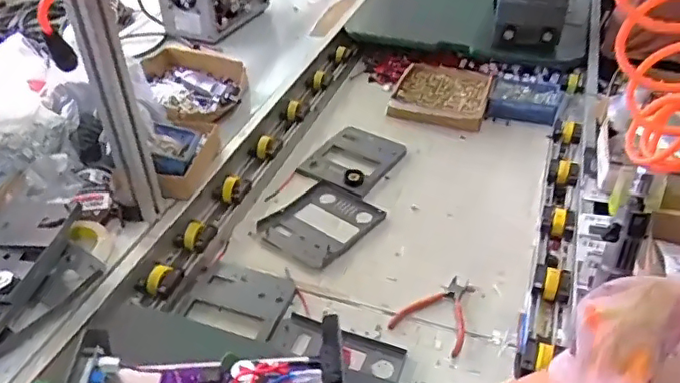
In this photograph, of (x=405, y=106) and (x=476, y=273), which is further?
(x=405, y=106)

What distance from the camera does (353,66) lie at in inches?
60.04

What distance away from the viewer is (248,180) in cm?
108.6

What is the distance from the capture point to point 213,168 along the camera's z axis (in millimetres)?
1057

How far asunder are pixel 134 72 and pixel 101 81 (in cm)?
27.2

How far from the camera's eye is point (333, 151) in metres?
1.211

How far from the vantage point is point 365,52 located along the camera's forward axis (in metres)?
1.520

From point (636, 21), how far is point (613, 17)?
4.027 feet

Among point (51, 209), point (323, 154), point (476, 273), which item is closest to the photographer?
point (51, 209)

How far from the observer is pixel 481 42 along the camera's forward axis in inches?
57.93

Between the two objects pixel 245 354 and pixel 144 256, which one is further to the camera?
pixel 144 256

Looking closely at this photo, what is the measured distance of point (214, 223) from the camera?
101.4cm

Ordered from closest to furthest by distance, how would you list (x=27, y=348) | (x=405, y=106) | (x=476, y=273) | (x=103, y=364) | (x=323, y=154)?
(x=103, y=364) → (x=27, y=348) → (x=476, y=273) → (x=323, y=154) → (x=405, y=106)

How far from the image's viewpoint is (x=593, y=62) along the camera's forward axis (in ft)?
4.630

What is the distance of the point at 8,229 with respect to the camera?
2.816 ft

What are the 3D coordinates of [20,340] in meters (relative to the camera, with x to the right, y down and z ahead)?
(-0.403, 0.188, 0.741)

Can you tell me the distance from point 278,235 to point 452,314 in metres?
0.330

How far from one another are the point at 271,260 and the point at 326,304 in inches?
5.10

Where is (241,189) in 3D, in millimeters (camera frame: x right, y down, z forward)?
(-178, -3, 1062)

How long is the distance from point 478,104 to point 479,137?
107 millimetres

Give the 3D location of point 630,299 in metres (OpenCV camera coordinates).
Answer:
(0.156, 0.058, 0.316)

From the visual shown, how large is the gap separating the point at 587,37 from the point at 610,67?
0.696 ft
